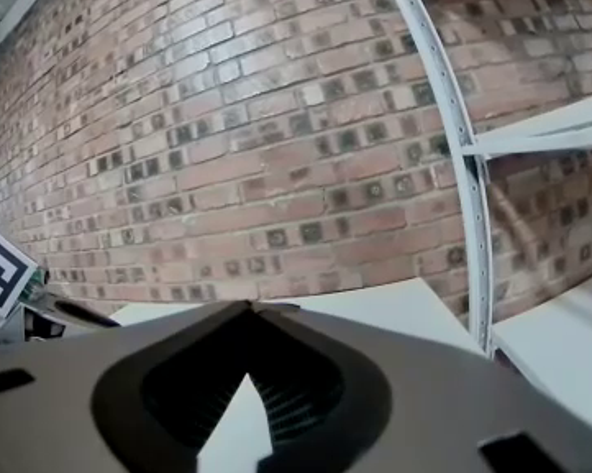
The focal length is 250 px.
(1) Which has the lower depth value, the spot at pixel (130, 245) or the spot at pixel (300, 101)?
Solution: the spot at pixel (300, 101)
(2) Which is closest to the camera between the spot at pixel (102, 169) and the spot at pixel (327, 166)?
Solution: the spot at pixel (327, 166)
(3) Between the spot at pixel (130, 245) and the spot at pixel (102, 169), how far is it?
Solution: roughly 26.2 centimetres
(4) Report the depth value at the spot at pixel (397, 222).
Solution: roughly 53.8 centimetres
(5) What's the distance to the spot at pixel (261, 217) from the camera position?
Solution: roughly 57.1 centimetres
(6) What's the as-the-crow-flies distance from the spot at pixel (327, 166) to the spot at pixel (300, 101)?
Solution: roughly 16.1 centimetres
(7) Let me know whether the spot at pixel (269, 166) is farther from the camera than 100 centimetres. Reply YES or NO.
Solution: NO
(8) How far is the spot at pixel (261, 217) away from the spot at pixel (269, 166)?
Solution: roughly 12.0 centimetres
